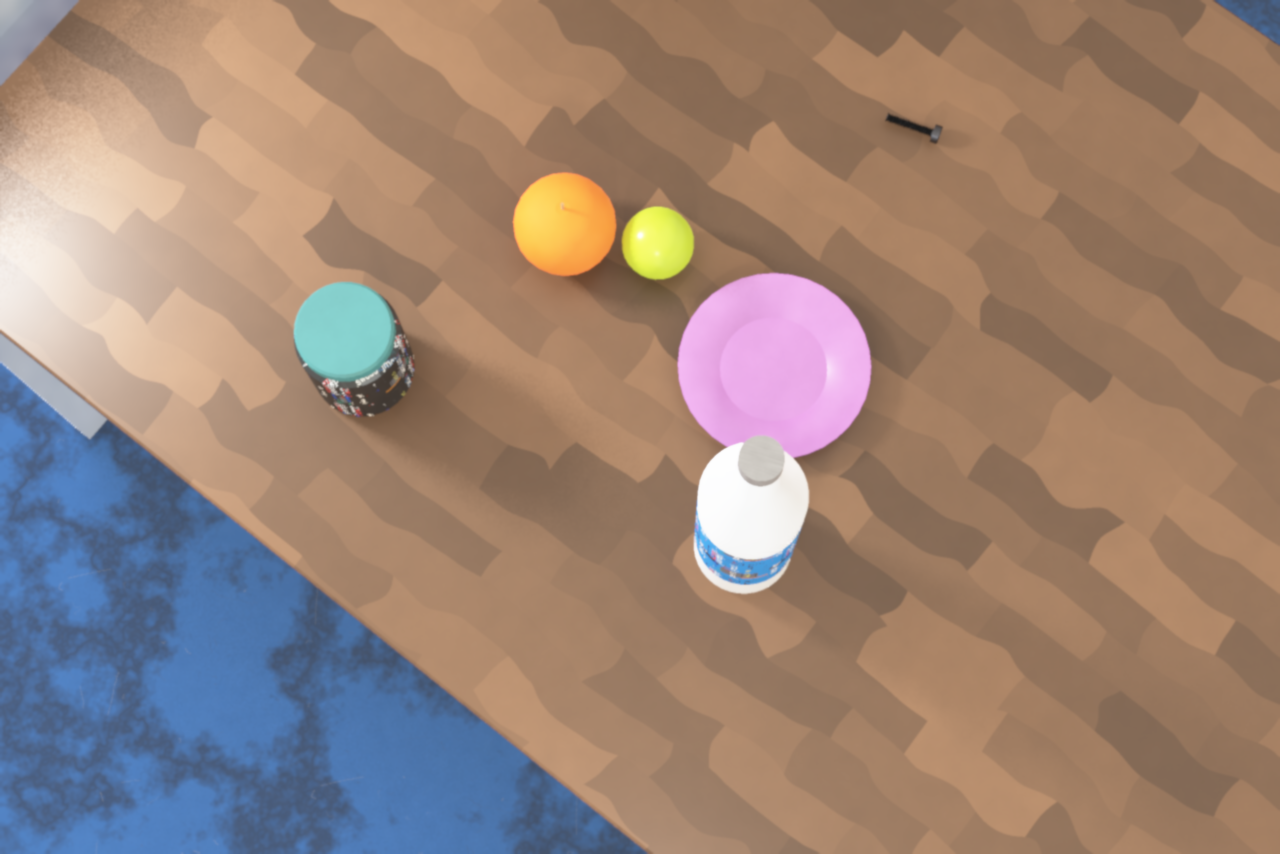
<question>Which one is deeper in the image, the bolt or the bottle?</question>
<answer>The bolt.</answer>
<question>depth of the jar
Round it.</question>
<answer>1.5 meters.</answer>
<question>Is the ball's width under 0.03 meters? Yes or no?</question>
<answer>No.</answer>
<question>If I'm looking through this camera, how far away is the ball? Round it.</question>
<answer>1.6 meters.</answer>
